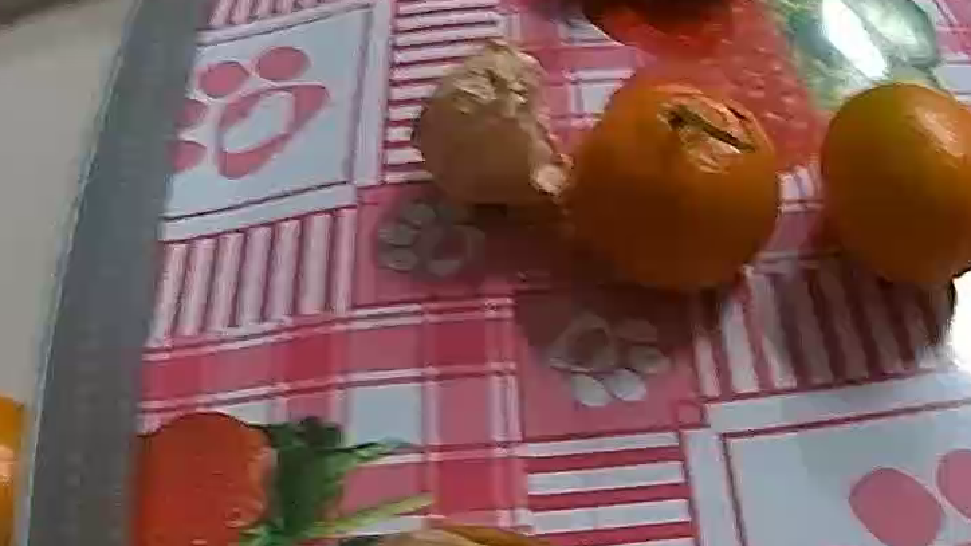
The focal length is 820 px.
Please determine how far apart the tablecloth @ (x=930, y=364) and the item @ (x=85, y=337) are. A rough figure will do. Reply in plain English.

From the tablecloth @ (x=930, y=364) to the item @ (x=85, y=337) it is 141 millimetres.

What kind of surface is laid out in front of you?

It is a patterned cloth or mat with checks, stripes and paw-like prints.

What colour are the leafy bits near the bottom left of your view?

The leafy bits are green.

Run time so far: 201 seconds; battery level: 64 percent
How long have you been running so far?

201 seconds

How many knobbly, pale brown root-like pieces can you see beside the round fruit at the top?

Just one.

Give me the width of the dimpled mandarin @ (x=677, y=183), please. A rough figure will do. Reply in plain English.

The width across the dimpled mandarin @ (x=677, y=183) works out to 34 millimetres.

